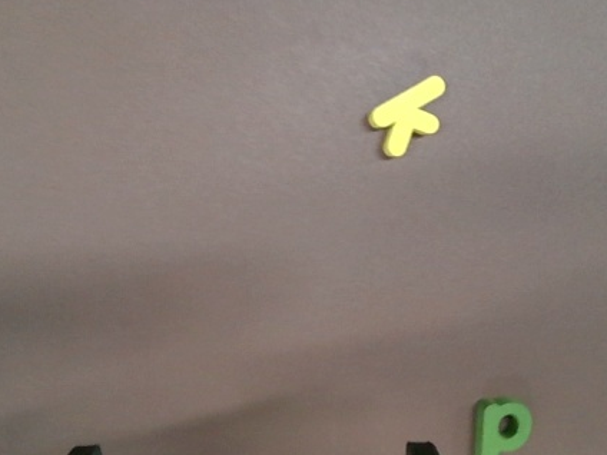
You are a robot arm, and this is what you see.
From the viewpoint of this photo, the spot at column 550, row 385 is 26.1 cm away.
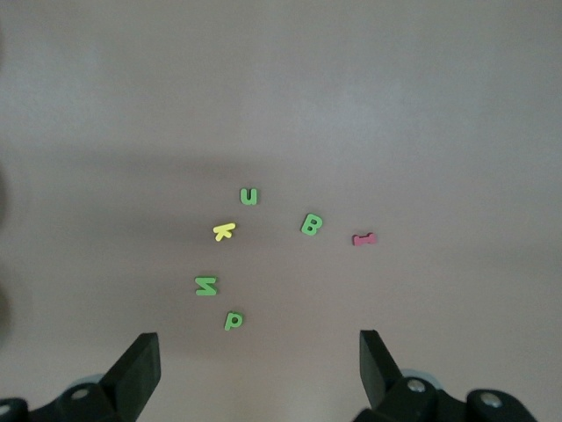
From the viewpoint of this photo, the spot at column 98, row 98 is 47.7 cm away.
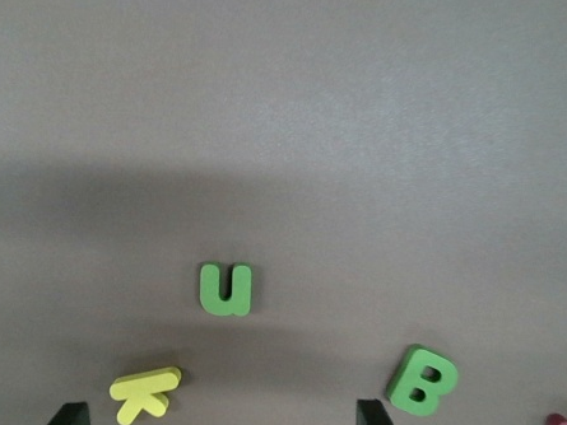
From the viewpoint of this photo, the spot at column 533, row 336 is 23.6 cm away.
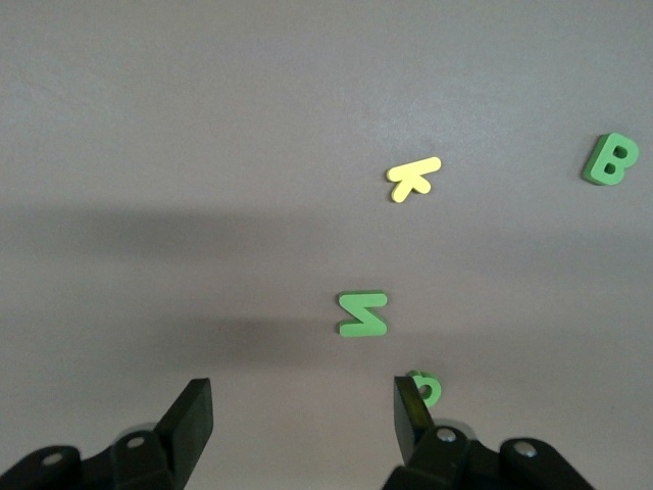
From the viewpoint of this photo, the spot at column 213, row 33 is 23.1 cm away.
